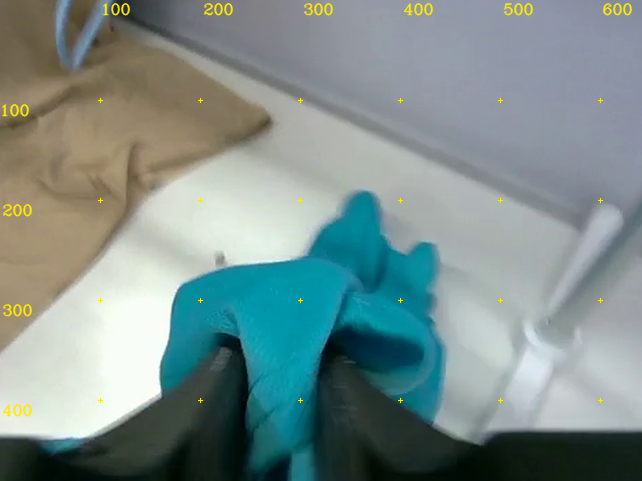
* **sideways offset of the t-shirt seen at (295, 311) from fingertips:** 0.5 centimeters right
